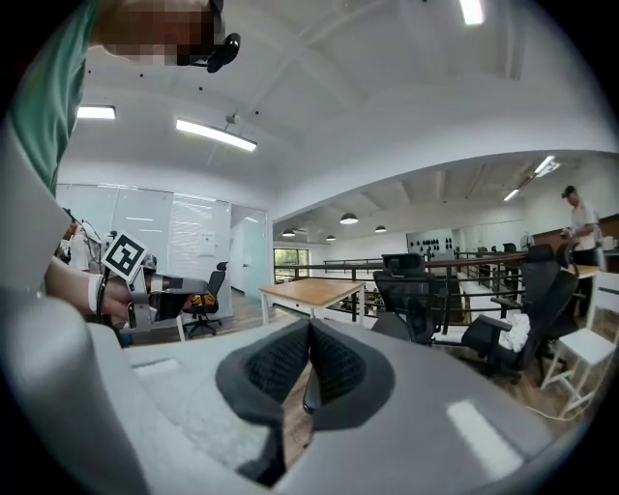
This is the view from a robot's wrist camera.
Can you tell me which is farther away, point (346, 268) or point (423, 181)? Point (423, 181) is further away.
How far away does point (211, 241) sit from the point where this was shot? I'd estimate 2.52 m.
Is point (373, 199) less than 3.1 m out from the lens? No.
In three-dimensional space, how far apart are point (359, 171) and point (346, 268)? roughly 1.56 m
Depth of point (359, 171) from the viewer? About 2.09 m.
